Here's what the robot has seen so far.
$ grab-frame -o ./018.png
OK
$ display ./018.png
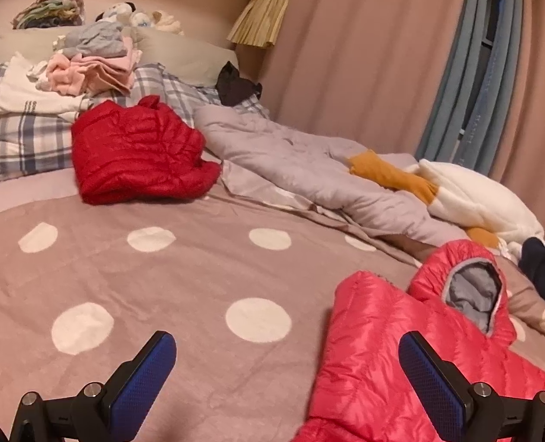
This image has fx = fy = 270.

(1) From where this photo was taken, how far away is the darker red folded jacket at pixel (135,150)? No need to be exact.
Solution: 0.43 meters.
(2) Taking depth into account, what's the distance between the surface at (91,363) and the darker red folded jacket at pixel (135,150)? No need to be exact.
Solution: 0.38 meters.
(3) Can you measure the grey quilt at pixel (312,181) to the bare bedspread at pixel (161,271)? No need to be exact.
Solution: 0.44 meters.
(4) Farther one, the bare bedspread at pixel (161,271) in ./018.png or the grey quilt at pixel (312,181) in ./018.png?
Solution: The grey quilt.
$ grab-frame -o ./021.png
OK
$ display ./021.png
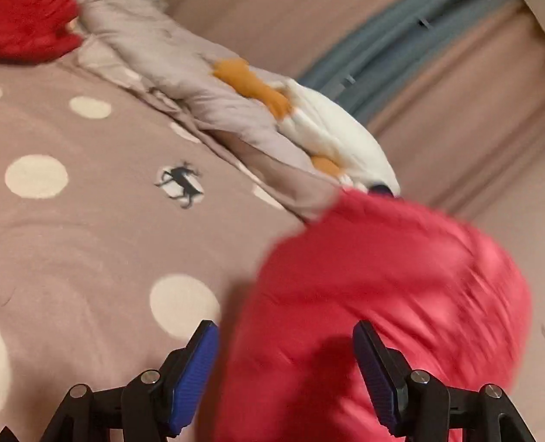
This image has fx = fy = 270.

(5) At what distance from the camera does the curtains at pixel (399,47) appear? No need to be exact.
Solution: 0.99 meters.
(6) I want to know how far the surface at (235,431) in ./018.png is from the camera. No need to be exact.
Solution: 0.14 meters.
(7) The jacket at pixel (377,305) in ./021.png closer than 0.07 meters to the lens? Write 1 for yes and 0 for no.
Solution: 0
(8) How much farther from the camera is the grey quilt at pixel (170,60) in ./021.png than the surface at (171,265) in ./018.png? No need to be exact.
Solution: 0.22 meters.
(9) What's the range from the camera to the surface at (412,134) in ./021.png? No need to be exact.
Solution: 1.15 meters.
